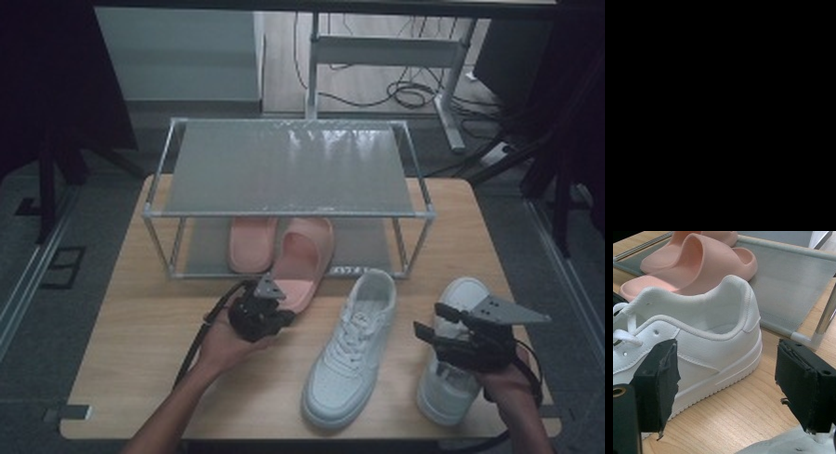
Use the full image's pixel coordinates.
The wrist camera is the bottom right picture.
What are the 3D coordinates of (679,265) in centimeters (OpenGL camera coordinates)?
(-8.1, 13.8, -35.8)

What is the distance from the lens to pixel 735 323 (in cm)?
23.2

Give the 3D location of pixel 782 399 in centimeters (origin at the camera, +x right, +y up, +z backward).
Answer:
(5.8, -5.8, -20.8)

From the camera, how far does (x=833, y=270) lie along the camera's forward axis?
394 mm

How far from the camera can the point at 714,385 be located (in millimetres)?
211

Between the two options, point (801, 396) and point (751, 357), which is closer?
point (801, 396)

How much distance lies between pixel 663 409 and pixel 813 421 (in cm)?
5.6

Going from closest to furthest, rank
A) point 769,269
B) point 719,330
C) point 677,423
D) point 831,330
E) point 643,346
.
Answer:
point 643,346 < point 677,423 < point 719,330 < point 831,330 < point 769,269

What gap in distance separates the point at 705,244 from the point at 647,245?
0.995 ft

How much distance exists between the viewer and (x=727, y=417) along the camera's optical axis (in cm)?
20.8

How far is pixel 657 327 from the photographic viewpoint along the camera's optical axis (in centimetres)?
15.5

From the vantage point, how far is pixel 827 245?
197.4 cm

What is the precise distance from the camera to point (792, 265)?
413mm

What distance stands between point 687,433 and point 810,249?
1.480 ft

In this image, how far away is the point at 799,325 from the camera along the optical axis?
294mm

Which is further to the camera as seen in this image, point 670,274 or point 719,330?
point 670,274

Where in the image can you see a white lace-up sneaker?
[701, 349]
